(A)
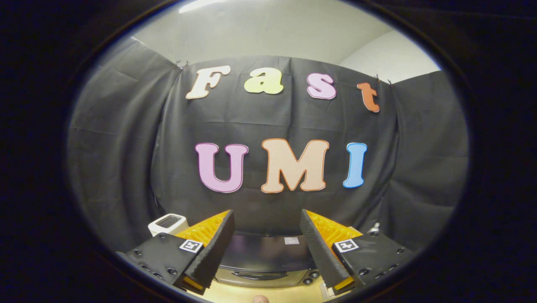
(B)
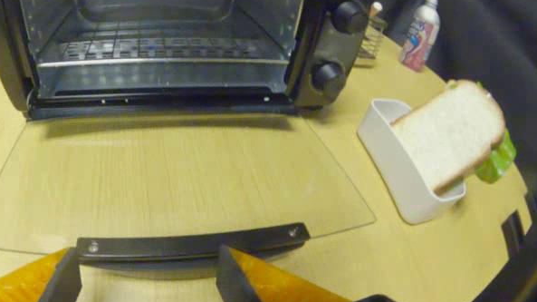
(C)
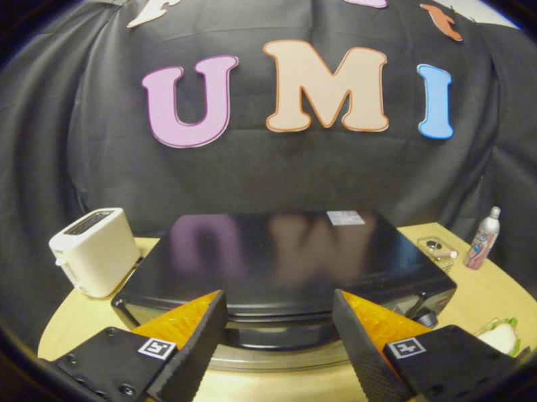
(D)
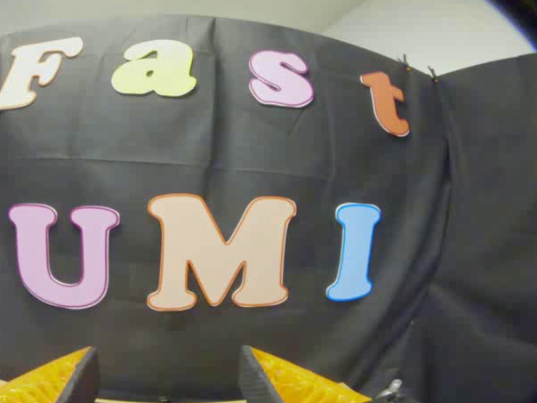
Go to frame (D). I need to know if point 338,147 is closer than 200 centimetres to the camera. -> Yes
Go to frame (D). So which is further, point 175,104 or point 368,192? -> Point 368,192
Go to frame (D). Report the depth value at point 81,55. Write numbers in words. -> Sixty centimetres
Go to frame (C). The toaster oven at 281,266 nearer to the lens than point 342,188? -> Yes
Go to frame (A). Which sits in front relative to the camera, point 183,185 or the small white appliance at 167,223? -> The small white appliance at 167,223
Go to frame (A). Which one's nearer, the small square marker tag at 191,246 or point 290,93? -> The small square marker tag at 191,246
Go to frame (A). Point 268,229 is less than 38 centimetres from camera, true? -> No
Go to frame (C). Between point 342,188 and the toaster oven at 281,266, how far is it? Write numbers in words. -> Forty-six centimetres
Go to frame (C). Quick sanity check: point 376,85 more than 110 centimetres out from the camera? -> No
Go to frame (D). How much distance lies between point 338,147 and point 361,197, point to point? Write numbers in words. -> Seventeen centimetres
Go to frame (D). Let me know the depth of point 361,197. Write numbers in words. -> Eighty-two centimetres
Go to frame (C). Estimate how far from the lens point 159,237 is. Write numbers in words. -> Sixty-eight centimetres
